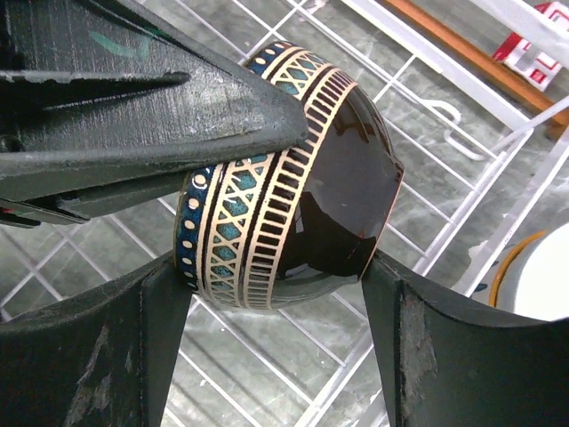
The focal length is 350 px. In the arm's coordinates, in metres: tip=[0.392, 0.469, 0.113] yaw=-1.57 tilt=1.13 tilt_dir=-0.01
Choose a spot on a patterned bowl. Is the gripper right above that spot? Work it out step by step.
Patterned bowl: at (277, 229)
Where the gripper would land: (283, 250)
Gap right in the picture ≈ -0.001 m
Gap up in the picture ≈ 0.000 m
Picture right, in the arm's axes = (cos(yaw), sin(yaw)) = (cos(-1.57), sin(-1.57)) = (0.001, -1.000)
Picture up, in the arm's axes = (-sin(yaw), cos(yaw)) = (1.000, 0.001)
Move = gap right × picture right + gap up × picture up = -0.001 × (0.001, -1.000) + 0.000 × (1.000, 0.001) = (0.000, 0.001) m
Target = tip + move = (0.392, 0.469) + (0.000, 0.001) = (0.392, 0.470) m
Distance to move = √(0.000² + 0.001²) = 0.001 m
Lined up (within 0.02 m)? 0.001 < 0.02, so yes
